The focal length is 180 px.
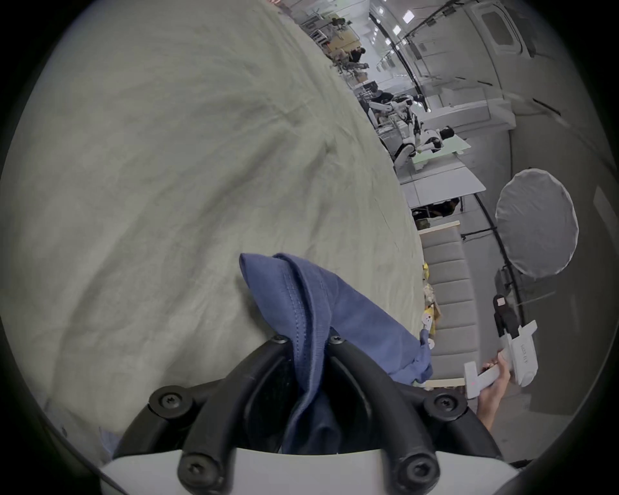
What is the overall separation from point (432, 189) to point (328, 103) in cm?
331.2

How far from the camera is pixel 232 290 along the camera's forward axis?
10.0cm

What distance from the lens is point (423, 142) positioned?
2160mm

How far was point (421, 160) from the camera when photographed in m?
3.047

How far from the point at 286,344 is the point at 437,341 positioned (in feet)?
3.953

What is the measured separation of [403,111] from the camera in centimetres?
245.2

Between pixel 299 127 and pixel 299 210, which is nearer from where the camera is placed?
pixel 299 210

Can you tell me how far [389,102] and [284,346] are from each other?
4436 millimetres

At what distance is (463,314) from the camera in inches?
32.62

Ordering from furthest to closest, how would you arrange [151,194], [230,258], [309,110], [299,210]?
[309,110]
[299,210]
[230,258]
[151,194]

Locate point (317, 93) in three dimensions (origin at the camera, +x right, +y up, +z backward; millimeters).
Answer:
(15, 303, -275)

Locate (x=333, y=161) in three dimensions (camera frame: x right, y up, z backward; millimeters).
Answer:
(36, 128, -251)

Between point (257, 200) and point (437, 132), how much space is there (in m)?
3.267

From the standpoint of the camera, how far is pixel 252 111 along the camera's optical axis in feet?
0.449

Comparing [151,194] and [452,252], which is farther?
[452,252]

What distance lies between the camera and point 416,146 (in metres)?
2.205

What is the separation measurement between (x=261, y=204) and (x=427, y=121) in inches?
246.53

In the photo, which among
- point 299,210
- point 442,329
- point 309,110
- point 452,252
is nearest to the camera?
point 299,210

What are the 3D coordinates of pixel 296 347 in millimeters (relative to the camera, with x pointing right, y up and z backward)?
(-7, -51, -86)

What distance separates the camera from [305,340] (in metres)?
0.087

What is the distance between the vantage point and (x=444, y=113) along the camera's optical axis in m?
3.457

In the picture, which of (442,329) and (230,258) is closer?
(230,258)

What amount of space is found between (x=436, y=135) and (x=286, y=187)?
10.395 ft
